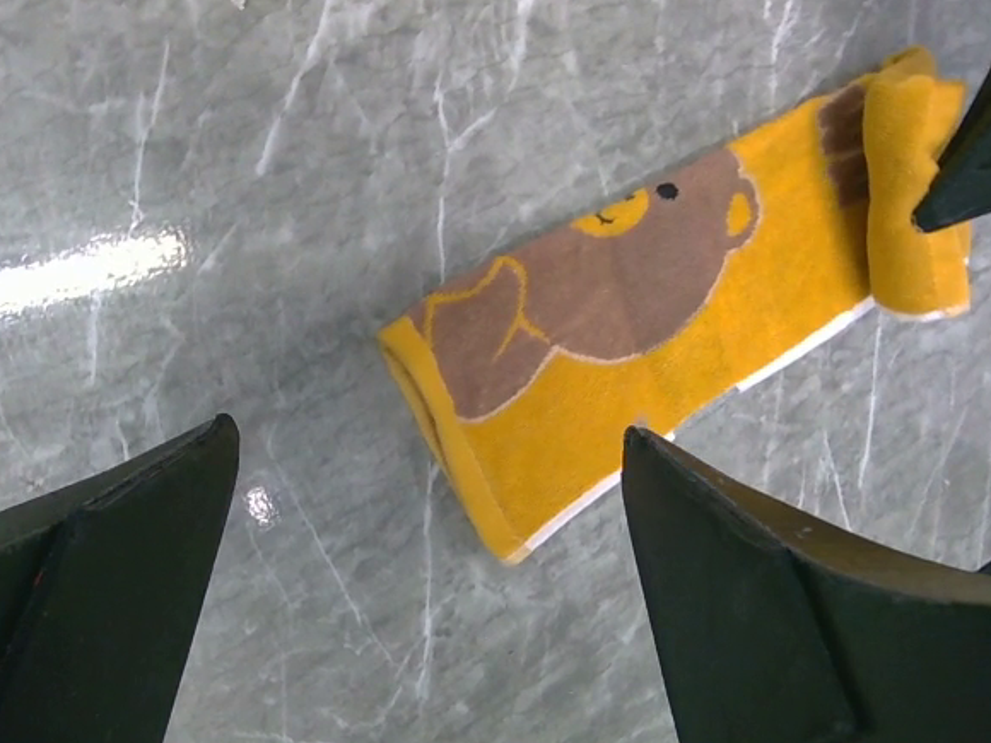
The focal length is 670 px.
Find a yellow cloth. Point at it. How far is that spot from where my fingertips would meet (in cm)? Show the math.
Where the fingertips would meet: at (427, 439), depth ≈ 14.9 cm
Yellow cloth: at (670, 296), depth ≈ 33.7 cm
Forward = object depth - fingertip depth = 33.7 - 14.9 = 18.8 cm
Right of the fingertips ≈ 11.5 cm
Down from the fingertips ≈ -5.0 cm
Distance = √(forward² + right² + down²) = √(18.8² + 11.5² + (-5.0)²) = 22.6 cm
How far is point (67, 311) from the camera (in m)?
0.247
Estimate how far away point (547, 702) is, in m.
0.338
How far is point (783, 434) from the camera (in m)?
0.383
